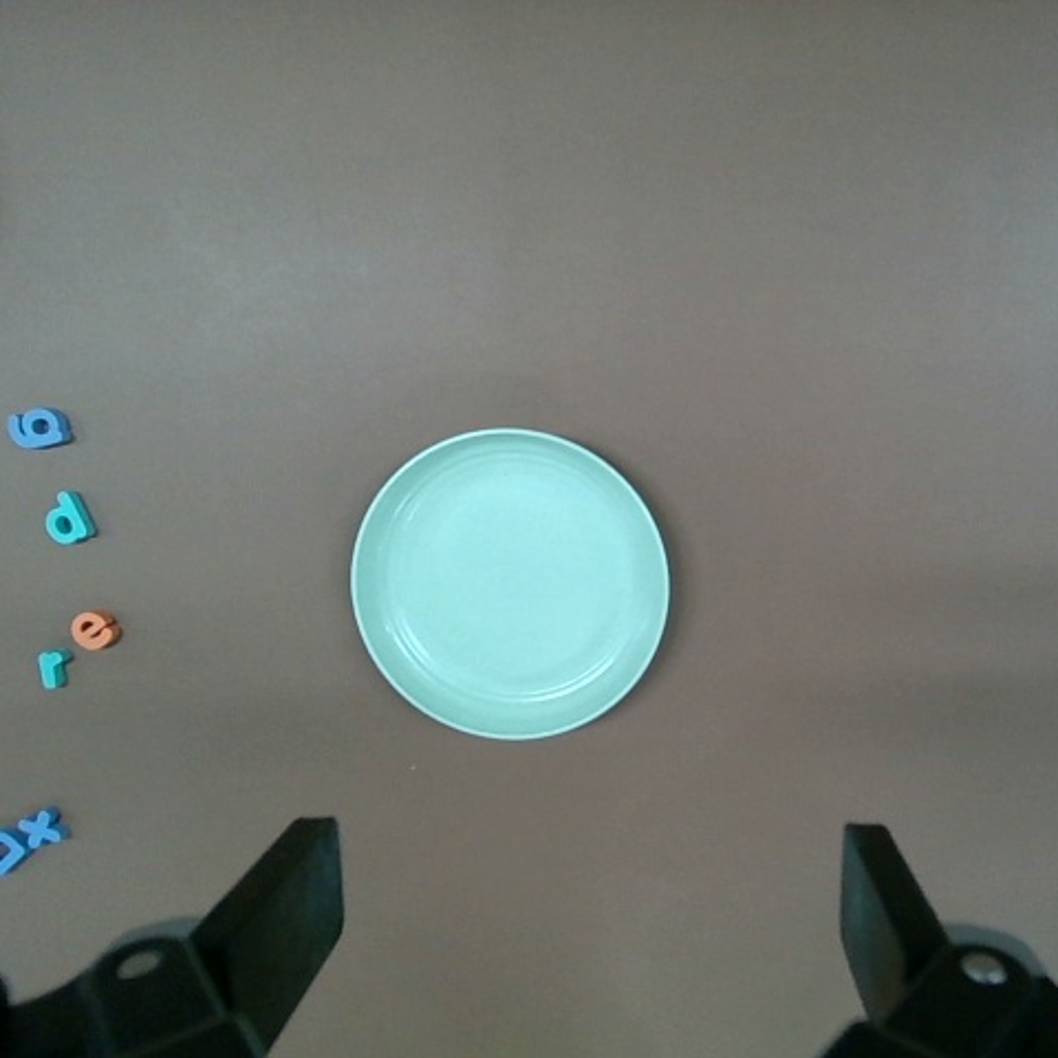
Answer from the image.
### How much is the width of the green plate?
[a] 200mm
[b] 98mm
[a]

